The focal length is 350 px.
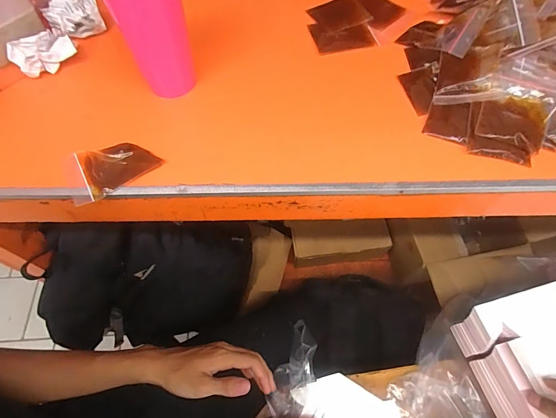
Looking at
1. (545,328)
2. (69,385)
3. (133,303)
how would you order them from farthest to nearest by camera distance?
(133,303)
(545,328)
(69,385)

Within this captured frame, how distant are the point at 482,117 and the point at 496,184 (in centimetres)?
8.5

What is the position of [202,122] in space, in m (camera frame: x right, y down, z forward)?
(-0.116, -0.132, 0.537)

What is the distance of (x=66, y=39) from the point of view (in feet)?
1.46

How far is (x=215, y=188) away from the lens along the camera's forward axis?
14.40 inches

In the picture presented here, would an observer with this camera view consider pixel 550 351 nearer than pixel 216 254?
Yes

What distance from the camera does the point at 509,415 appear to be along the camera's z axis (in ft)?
1.73

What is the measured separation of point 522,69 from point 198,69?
0.42 metres

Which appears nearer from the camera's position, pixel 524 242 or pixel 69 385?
pixel 69 385

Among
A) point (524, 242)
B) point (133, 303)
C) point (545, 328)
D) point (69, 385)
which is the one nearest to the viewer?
point (69, 385)

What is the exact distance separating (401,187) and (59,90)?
45.1cm

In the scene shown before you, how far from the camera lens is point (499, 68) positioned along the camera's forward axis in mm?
409

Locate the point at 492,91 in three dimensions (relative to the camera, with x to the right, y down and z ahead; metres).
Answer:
(0.243, -0.132, 0.396)

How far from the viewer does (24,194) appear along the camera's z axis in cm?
37.4

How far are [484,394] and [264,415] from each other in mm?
359

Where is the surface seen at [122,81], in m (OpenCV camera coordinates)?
(-0.212, -0.173, 0.476)

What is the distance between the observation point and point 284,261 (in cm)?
95.8

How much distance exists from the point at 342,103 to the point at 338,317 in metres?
0.45

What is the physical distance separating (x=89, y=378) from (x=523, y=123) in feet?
1.90

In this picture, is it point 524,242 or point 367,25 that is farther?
point 524,242

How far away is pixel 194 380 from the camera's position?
42.4cm

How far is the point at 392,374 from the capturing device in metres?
0.60

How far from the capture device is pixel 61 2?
1.484 ft
